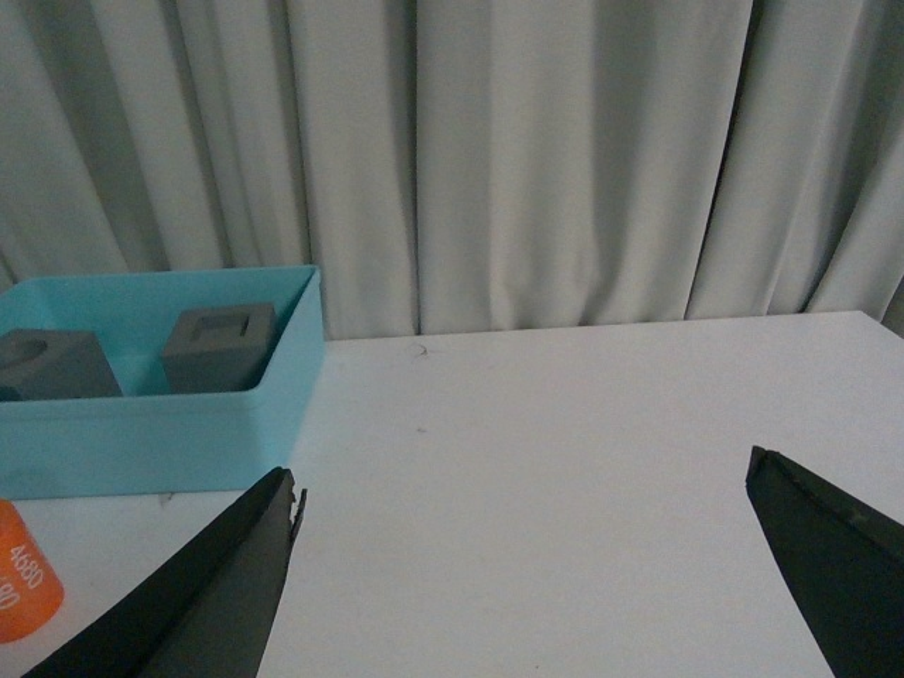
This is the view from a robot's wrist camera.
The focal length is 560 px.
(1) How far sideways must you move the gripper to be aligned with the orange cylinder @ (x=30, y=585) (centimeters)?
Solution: left: 27.3
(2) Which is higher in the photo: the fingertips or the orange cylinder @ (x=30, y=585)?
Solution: the fingertips
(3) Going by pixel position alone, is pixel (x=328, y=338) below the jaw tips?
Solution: no
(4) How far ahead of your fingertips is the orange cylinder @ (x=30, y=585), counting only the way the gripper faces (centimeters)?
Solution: 15.0
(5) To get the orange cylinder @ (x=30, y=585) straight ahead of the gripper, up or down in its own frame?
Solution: down
